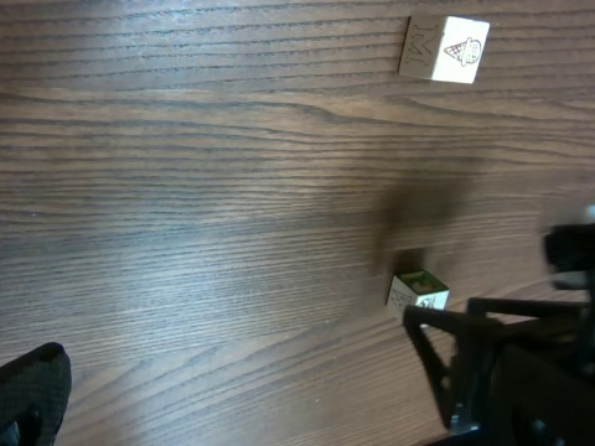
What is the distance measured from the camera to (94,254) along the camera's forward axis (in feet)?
0.675

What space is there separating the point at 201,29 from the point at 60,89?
0.224 ft

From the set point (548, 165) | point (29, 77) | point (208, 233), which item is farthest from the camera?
point (548, 165)

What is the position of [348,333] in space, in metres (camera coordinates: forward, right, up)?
(0.317, 0.039, -0.087)

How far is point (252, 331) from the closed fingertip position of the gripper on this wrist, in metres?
0.185

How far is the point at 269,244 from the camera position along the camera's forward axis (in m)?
0.249

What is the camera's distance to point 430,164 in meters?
0.276

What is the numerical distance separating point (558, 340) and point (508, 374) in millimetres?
149

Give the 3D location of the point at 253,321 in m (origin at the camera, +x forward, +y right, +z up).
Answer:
(0.271, -0.030, -0.066)

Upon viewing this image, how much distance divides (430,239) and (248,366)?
0.537ft

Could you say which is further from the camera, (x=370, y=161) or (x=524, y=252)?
(x=524, y=252)

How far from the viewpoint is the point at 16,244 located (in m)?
0.187

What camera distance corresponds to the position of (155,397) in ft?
0.866

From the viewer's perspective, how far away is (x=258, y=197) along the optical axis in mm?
232

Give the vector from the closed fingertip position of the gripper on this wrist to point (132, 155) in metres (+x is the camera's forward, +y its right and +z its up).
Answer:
(0.098, -0.075, 0.067)

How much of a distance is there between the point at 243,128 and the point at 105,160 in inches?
2.77

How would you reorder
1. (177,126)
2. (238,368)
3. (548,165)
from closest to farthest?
(177,126) < (238,368) < (548,165)

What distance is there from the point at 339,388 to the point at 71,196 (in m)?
0.260

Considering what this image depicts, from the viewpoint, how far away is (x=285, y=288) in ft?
0.886

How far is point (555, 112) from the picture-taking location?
0.305 m

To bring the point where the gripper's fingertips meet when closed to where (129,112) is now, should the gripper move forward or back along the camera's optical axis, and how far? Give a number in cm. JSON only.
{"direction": "forward", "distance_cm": 8.9}

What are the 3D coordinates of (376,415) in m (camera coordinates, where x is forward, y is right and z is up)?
(0.385, 0.074, -0.183)

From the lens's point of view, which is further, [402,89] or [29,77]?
[402,89]

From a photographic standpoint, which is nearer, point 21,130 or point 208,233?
point 21,130

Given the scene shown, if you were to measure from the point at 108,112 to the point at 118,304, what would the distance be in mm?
108

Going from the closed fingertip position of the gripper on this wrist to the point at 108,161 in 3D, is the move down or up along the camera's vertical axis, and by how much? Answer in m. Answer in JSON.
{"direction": "up", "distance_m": 0.064}

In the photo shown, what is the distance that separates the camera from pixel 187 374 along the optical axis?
0.877ft
